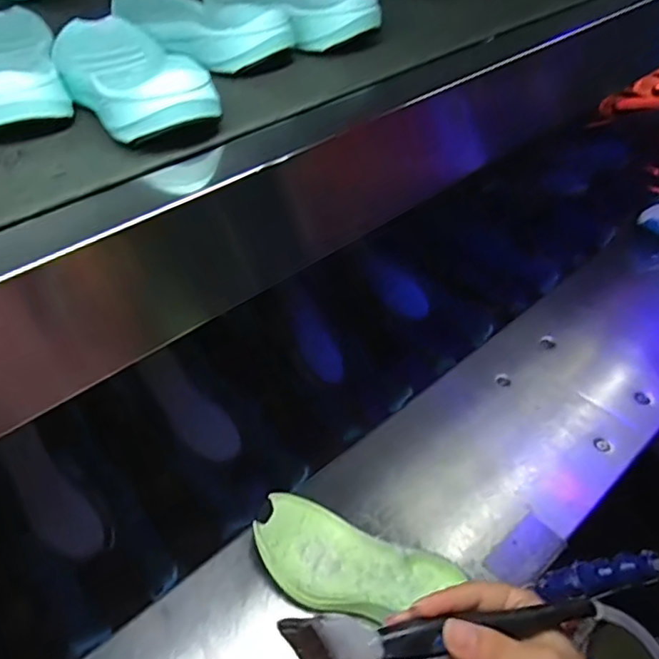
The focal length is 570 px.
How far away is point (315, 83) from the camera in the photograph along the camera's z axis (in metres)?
0.525

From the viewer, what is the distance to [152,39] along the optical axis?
1.591ft

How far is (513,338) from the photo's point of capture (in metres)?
0.861

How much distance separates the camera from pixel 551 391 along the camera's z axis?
77.2 centimetres

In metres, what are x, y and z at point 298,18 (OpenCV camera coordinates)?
(-0.028, -0.274, 0.500)

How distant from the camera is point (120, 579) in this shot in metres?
0.658

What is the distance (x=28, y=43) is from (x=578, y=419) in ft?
2.402

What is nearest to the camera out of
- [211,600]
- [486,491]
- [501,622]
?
[501,622]

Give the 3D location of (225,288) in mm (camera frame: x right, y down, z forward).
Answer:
(-141, -56, 767)

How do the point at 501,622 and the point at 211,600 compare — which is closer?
the point at 501,622

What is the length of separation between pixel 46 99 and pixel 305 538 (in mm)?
457

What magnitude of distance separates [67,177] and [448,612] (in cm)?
34.1

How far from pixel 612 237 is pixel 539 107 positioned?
30.7 centimetres

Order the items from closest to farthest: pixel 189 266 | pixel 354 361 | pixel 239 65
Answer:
pixel 239 65 → pixel 189 266 → pixel 354 361

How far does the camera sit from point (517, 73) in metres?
0.947

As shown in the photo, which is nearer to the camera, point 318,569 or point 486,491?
point 318,569

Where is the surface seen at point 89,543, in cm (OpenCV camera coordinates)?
(-28.3, 25.2, 66.3)

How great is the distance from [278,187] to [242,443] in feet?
1.121

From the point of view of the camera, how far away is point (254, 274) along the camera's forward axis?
78.3 cm

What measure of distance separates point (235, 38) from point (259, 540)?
0.464 m

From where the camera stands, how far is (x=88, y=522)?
66.9cm

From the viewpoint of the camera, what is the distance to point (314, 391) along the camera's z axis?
2.643ft

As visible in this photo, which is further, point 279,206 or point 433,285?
point 433,285
